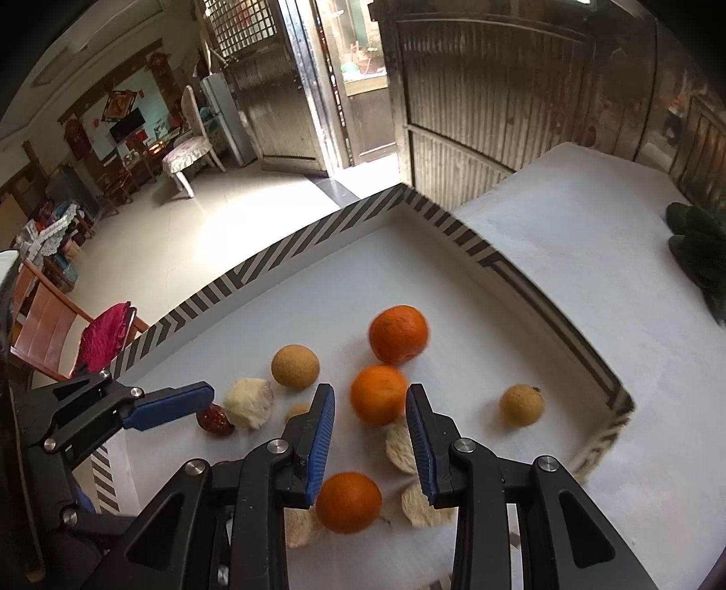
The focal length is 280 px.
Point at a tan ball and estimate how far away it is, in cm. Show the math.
Location: (296, 365)
Opposite edges: (273, 359), (318, 374)
Apparent size = √((318 - 273)² + (374 - 359)²) = 47 px
True size ≈ 2.7 cm
Distance = focal length · true size / apparent size = 280 · 2.7 / 47 = 16.1 cm
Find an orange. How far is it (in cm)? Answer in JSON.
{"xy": [349, 500], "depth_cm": 10.3}
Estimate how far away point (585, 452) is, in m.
0.104
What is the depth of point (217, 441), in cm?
15.2
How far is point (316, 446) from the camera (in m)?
0.082
